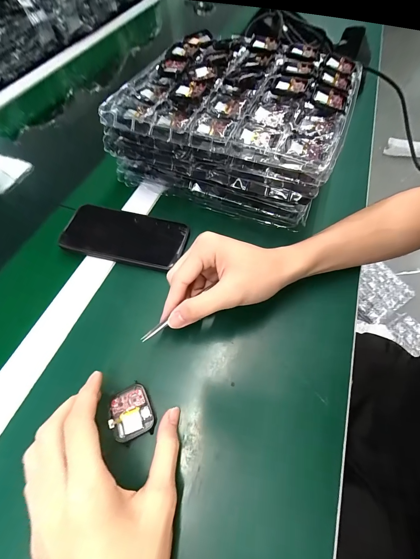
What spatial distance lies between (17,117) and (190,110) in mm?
613

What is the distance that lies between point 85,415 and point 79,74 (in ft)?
3.230

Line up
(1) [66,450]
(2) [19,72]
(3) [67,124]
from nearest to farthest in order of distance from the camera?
(1) [66,450], (2) [19,72], (3) [67,124]

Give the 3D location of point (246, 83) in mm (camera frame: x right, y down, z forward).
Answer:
(48, -254, 330)

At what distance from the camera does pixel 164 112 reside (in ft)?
1.047

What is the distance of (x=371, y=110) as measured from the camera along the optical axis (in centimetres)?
56.3

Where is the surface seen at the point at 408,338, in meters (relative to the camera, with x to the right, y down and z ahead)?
(0.762, 0.228, 0.978)

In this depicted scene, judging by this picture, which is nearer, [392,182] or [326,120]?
[326,120]

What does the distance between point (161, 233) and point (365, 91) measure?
1.694 ft

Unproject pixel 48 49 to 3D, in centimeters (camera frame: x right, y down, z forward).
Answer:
(-43.1, -61.6, 68.0)

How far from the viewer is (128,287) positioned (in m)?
0.328

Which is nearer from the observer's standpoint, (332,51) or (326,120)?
(326,120)

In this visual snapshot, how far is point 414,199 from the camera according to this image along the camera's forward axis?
0.316 m

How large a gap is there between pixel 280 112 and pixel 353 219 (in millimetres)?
160

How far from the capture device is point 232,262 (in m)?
0.246

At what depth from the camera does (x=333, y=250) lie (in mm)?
278

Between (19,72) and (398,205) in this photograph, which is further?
(19,72)

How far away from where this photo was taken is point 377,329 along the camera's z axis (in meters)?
0.994

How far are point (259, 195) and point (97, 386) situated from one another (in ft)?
0.877

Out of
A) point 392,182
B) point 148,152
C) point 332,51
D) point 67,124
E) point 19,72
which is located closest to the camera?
point 148,152

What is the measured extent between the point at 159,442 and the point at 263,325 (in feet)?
0.560

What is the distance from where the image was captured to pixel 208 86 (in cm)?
33.2

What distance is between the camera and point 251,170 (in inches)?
11.66
